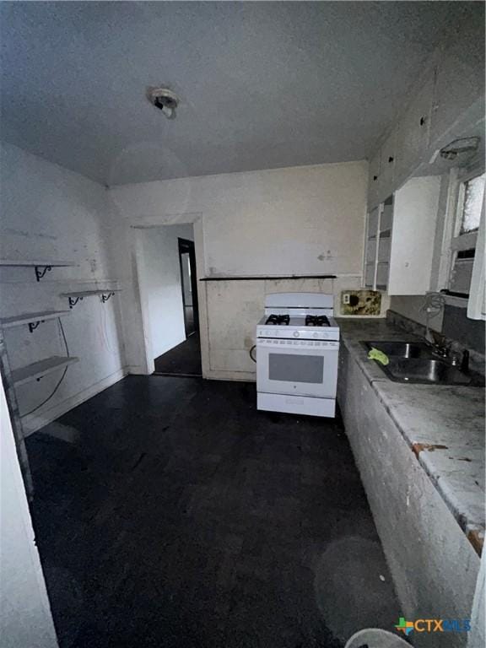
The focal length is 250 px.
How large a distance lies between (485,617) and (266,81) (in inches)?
87.3

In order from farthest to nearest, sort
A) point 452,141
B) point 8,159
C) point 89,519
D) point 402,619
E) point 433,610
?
point 8,159, point 89,519, point 452,141, point 402,619, point 433,610

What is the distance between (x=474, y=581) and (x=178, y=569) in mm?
1180

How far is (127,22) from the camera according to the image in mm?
1085

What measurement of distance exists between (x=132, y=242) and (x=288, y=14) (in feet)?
8.74

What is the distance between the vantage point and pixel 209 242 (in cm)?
301

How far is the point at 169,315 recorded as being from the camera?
4.45m

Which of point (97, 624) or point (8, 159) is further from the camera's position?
point (8, 159)

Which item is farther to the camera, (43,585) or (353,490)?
(353,490)

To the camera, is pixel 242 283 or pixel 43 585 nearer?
pixel 43 585

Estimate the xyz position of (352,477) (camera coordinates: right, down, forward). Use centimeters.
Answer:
(74, 104, 168)

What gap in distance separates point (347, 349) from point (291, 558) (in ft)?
4.50

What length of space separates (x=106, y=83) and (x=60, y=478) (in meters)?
2.56

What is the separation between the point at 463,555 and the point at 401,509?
0.42 m

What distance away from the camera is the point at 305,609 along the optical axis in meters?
1.03

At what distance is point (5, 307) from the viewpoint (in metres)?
2.03

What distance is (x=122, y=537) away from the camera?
1.33 meters

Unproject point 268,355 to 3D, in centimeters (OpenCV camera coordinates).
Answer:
(24, 29, 228)

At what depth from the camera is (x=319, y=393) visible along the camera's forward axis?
7.28ft

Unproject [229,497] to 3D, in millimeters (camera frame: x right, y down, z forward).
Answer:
(-82, 1091, 1552)

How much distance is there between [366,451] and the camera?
1489mm

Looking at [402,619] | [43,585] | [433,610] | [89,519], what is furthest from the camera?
[89,519]

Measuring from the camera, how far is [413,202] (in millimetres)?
1637
